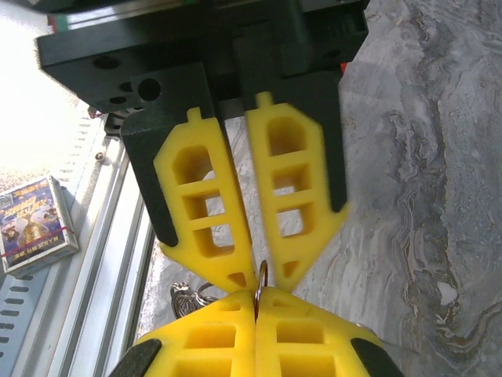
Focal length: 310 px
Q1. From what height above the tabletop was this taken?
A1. ~306 mm

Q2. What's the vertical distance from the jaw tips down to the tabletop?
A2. ~206 mm

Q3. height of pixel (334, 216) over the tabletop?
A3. ~220 mm

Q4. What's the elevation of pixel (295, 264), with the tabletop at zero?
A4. ~210 mm

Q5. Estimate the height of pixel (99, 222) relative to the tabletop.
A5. ~0 mm

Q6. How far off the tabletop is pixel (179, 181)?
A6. ~227 mm

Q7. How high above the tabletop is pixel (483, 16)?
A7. ~0 mm

